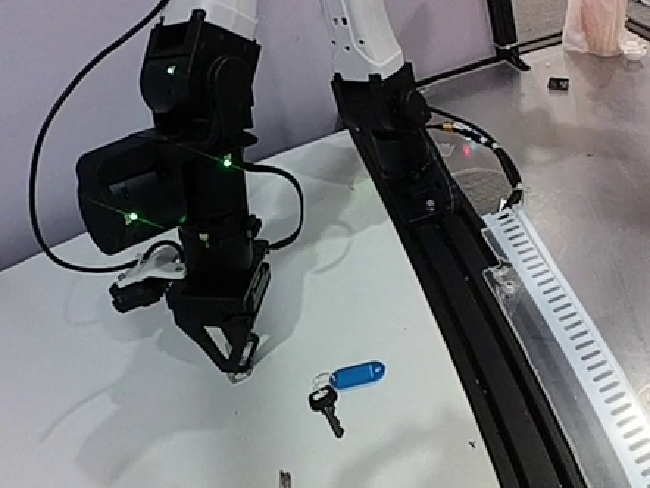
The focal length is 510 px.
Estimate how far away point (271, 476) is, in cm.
38.8
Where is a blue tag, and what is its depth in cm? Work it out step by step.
Pixel: (363, 374)
Endpoints: (331, 382), (384, 369)
Size in the image = √((384 - 331)² + (382 - 369)²) = 55 px
Actual size ≈ 4.7 cm
Distance from the camera = focal length × actual size / size in the image = 510 × 4.7 / 55 = 43.6 cm
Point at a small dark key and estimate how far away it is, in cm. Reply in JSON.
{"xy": [322, 402], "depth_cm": 42.1}
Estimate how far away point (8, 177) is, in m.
0.77
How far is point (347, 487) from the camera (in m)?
0.36
